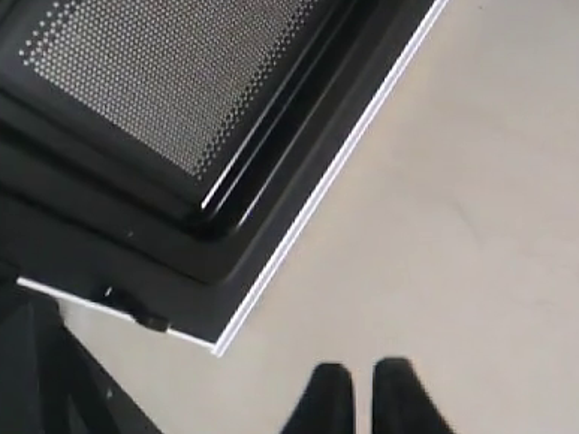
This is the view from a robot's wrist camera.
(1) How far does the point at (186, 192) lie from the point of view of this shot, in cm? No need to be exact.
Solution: It's about 35 cm away.
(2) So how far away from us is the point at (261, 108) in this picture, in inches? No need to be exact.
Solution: Maybe 14 in.
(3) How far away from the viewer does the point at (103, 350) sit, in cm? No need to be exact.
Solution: 45 cm, roughly.
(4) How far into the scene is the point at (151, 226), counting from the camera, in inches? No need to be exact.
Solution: Approximately 13 in.
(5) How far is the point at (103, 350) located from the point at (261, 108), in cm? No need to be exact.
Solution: I get 19 cm.
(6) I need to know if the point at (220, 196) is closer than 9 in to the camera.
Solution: Nope.
